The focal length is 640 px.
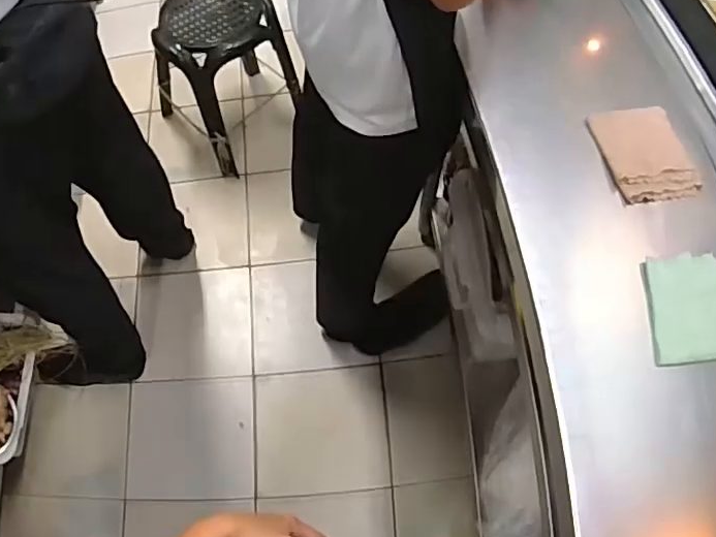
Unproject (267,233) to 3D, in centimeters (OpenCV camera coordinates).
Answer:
(-25.1, -9.7, 174.8)

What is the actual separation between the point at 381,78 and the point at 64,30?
0.450 metres

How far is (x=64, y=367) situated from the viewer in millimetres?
1347

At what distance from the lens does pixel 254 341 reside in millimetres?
1592

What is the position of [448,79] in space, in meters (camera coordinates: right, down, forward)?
(0.142, -0.272, 0.907)

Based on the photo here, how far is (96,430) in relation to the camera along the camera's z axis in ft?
4.744

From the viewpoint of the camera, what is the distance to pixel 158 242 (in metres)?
1.648

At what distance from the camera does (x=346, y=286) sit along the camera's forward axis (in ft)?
4.624

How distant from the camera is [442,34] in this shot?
860mm

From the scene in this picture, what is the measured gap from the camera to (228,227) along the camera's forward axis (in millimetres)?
1774

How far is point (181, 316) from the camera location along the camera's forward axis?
5.345 ft

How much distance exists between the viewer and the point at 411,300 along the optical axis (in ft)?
5.126

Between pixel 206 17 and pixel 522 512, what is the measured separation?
1.406 meters

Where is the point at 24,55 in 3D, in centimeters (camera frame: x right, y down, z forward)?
(-42.3, -27.1, 69.9)
